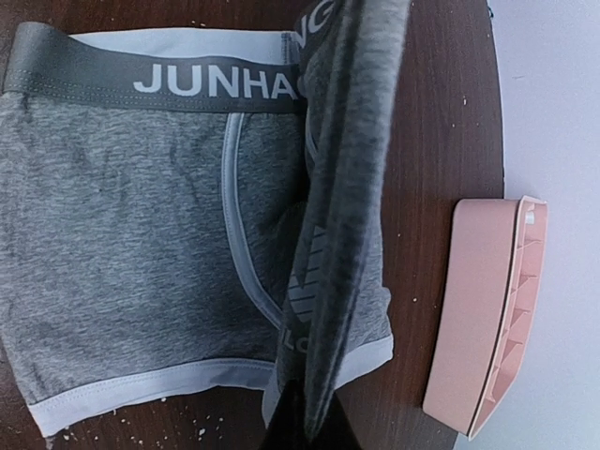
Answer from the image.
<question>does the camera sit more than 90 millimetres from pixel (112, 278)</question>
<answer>yes</answer>
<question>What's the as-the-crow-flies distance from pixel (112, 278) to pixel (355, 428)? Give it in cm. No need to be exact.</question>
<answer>27</answer>
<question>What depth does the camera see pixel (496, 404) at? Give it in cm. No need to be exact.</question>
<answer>36</answer>
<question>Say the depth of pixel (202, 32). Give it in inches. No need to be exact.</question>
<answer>6</answer>
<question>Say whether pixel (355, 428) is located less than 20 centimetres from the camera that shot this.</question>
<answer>no</answer>
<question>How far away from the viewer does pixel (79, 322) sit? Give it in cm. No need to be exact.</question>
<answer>12</answer>
